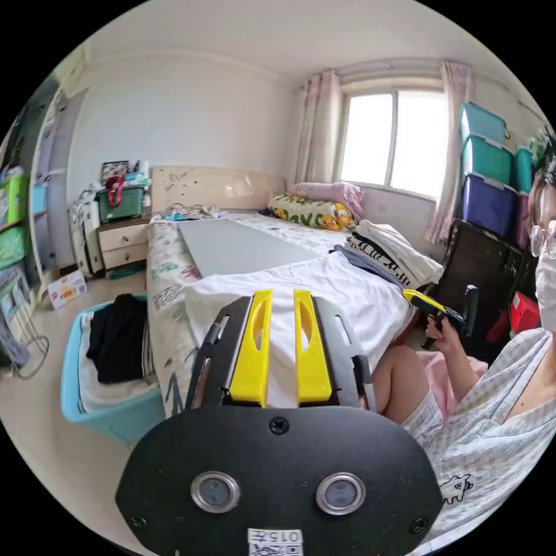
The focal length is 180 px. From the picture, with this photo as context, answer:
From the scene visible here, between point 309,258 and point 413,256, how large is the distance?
20.00 inches

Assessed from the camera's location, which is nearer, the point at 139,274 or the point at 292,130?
the point at 139,274

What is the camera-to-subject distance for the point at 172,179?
217.2cm

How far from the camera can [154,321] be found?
0.37m

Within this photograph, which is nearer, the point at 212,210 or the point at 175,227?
the point at 175,227

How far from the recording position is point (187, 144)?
212.0cm

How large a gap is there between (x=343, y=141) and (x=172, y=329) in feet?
11.65

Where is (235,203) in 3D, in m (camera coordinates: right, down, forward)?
(-0.747, -1.301, 2.922)

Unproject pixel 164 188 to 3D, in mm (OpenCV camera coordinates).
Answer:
(-1684, -1337, 2135)

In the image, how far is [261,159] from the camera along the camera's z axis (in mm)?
2939

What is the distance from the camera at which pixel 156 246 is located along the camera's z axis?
3.147 feet

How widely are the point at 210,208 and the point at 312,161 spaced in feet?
6.28

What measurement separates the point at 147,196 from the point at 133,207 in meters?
0.31

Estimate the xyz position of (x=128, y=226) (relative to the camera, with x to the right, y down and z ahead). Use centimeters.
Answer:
(-170.4, -60.9, 156.2)

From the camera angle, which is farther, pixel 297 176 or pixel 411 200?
pixel 297 176

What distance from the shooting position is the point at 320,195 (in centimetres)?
217.6

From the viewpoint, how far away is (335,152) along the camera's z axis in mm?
2550

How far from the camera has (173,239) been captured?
1071 millimetres

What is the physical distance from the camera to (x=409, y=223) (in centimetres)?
183.3

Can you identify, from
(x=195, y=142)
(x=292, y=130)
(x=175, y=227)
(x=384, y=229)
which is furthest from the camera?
(x=292, y=130)

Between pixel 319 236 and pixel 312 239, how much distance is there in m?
0.24

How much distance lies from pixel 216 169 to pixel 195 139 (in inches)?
24.93

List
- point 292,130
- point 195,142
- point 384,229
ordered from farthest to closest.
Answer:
point 292,130, point 195,142, point 384,229
